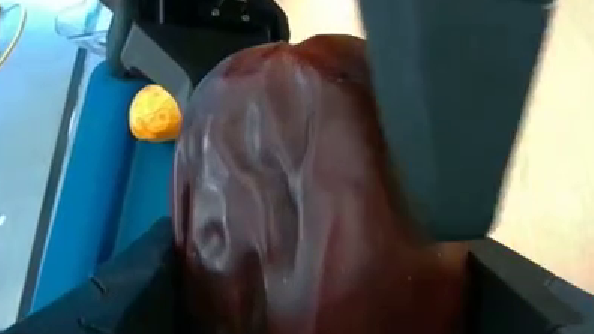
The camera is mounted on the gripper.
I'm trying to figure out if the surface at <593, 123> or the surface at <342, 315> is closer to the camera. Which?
The surface at <342, 315>.

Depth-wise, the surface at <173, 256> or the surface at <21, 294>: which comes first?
The surface at <173, 256>.

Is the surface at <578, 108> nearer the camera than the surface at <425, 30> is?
No.

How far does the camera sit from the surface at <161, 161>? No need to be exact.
438 mm.

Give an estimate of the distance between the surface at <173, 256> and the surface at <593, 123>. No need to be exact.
295 mm.

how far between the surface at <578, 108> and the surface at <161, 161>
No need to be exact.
323 mm.

